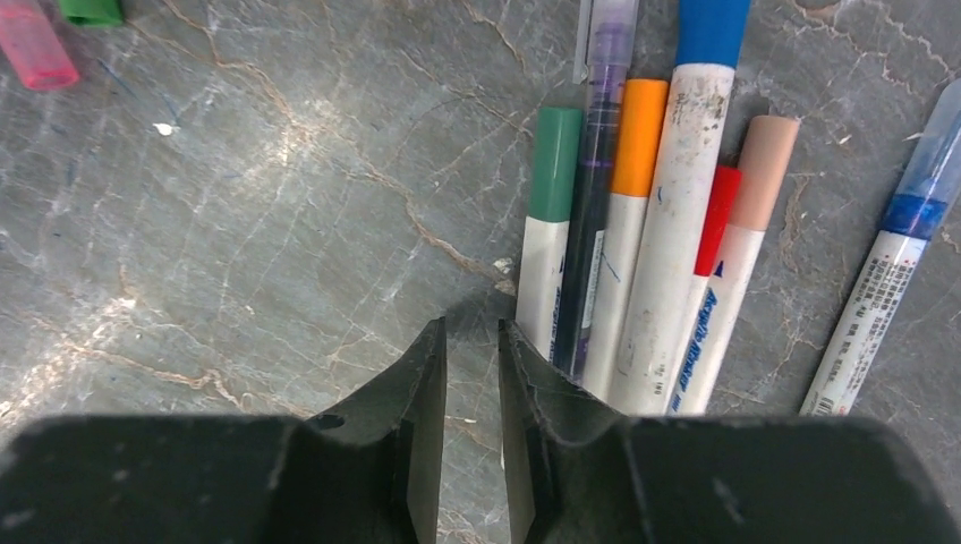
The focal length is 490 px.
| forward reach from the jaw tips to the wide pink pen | 4.4 centimeters |
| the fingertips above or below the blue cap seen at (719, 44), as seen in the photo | below |
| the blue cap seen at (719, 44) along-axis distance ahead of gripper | 3.6 centimeters |
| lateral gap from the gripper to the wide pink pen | left 11.4 centimeters |
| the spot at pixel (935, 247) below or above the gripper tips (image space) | above |
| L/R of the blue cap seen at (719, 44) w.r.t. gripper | right |
